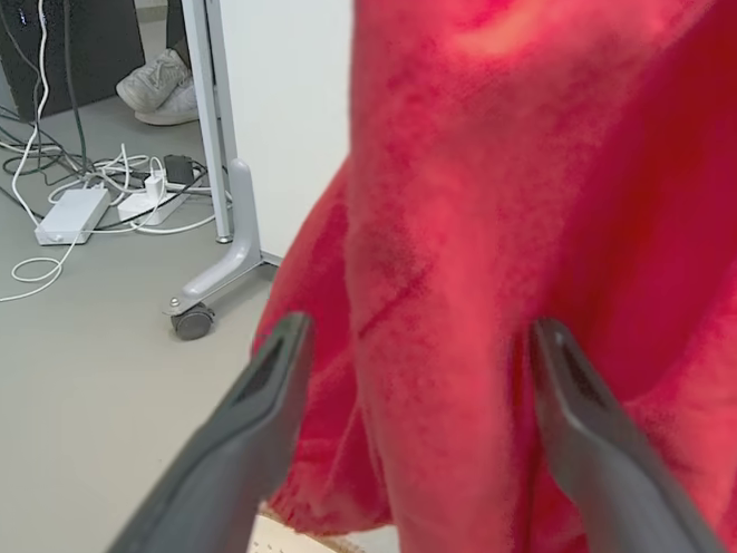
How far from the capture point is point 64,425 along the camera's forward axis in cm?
76.3

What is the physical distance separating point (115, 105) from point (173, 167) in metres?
0.786

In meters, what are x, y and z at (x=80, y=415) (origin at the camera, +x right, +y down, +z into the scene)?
(-0.397, 0.193, 0.780)

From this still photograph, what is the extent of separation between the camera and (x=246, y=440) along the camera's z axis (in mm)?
77

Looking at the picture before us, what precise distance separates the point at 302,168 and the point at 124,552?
32.08 inches

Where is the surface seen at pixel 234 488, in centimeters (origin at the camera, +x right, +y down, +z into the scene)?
(-1.8, 2.8, 7.3)

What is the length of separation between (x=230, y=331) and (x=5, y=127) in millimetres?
1225

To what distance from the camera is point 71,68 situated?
5.952 ft

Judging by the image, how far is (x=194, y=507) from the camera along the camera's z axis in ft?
0.223

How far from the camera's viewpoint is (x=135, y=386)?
826mm

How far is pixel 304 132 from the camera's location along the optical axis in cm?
81.6

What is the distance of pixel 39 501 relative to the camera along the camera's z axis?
66.7 cm

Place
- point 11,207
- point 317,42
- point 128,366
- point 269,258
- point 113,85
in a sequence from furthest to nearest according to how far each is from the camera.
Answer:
1. point 113,85
2. point 11,207
3. point 269,258
4. point 128,366
5. point 317,42

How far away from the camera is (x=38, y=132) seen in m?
1.649

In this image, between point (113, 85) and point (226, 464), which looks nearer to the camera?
point (226, 464)

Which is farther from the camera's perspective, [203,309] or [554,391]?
[203,309]

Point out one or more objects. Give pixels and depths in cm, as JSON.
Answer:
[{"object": "power strip", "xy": [73, 219], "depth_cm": 120.9}]

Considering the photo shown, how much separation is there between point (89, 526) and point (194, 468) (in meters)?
0.690
